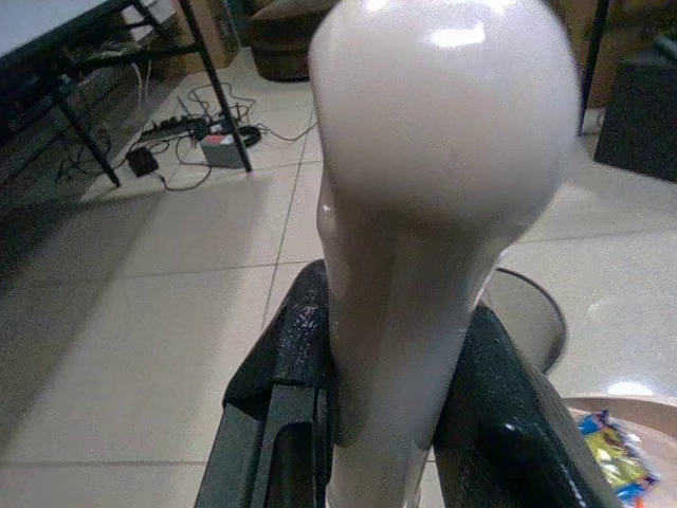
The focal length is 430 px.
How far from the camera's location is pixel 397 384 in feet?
0.204

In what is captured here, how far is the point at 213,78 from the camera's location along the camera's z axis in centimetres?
127.7

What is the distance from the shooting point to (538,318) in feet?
2.191

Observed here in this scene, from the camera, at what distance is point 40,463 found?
86.7cm

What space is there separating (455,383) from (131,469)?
959mm

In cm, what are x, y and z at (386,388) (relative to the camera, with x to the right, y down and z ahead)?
(0.6, 2.0, 6.3)

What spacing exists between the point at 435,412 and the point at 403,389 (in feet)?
0.037

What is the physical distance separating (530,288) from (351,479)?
646 millimetres

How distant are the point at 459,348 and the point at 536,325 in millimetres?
684

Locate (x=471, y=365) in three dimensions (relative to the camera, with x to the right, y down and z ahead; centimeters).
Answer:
(2.0, 1.7, 6.7)

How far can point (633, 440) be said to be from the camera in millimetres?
563

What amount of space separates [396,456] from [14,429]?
3.845ft

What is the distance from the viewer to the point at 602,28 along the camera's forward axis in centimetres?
110.9

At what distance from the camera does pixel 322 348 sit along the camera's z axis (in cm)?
6.5

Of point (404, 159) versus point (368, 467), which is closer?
point (404, 159)

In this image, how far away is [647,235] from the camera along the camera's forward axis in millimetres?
980

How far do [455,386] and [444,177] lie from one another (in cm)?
3.4

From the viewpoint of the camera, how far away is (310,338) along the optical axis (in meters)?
0.066

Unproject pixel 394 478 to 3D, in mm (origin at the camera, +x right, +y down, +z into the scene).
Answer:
(10, 44, 83)
